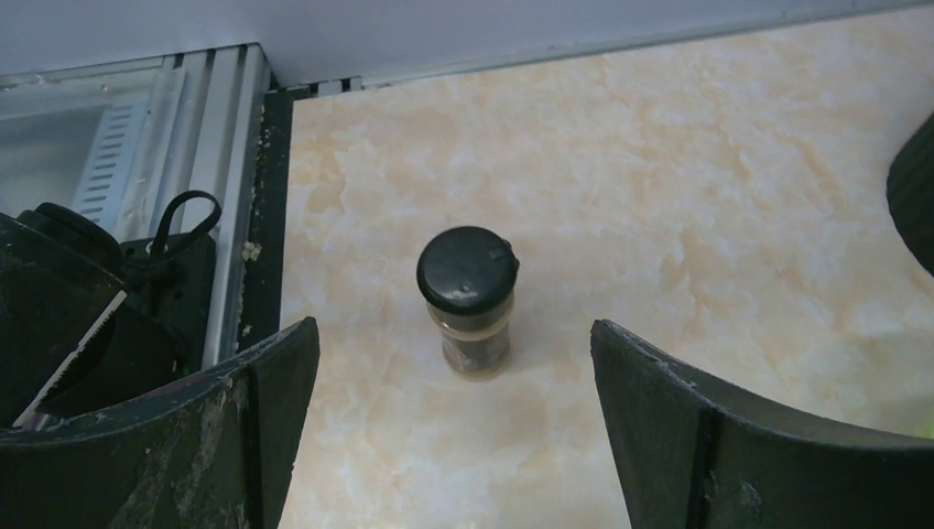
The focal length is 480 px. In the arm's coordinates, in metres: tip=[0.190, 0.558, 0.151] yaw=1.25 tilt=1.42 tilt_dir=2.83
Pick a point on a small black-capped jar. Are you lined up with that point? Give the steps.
Small black-capped jar: at (467, 298)
Going straight down, the gripper lands at: (471, 430)
Error right in the picture ≈ 0.003 m
Error up in the picture ≈ 0.026 m
Picture right, in the arm's axes = (cos(yaw), sin(yaw)) = (cos(1.25), sin(1.25)) = (0.315, 0.949)
Picture up, in the arm's axes = (-sin(yaw), cos(yaw)) = (-0.949, 0.315)
Move = error right * picture right + error up * picture up = 0.003 * (0.315, 0.949) + 0.026 * (-0.949, 0.315) = (-0.024, 0.011) m
New position = tip + move = (0.190, 0.558) + (-0.024, 0.011) = (0.166, 0.569) m
Distance to move = sqrt((-0.024)^2 + 0.011^2) = 0.026 m
Lined up (within 0.02 m)? 0.026 >= 0.02, so no
